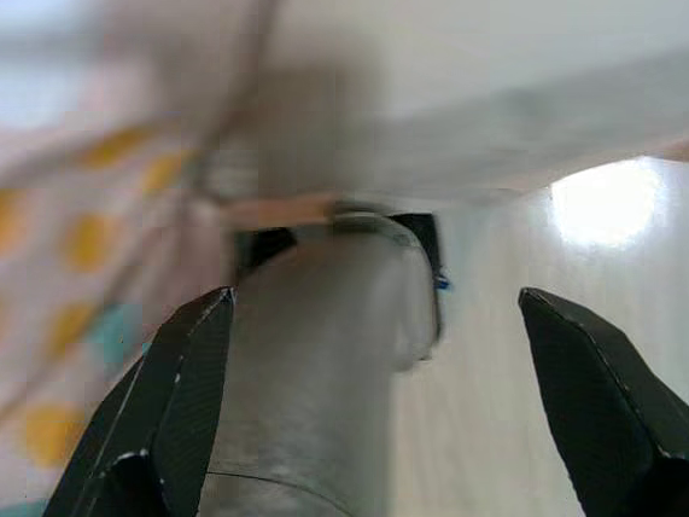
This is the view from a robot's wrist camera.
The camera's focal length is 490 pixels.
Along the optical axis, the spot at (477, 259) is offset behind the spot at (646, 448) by 51 centimeters.
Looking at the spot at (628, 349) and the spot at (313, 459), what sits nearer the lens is the spot at (628, 349).
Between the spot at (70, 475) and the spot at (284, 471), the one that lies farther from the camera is the spot at (284, 471).
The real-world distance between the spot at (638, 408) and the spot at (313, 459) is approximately 8 centimeters.
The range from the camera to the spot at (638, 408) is 7 centimeters.
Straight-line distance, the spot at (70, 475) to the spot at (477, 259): 55 centimeters.
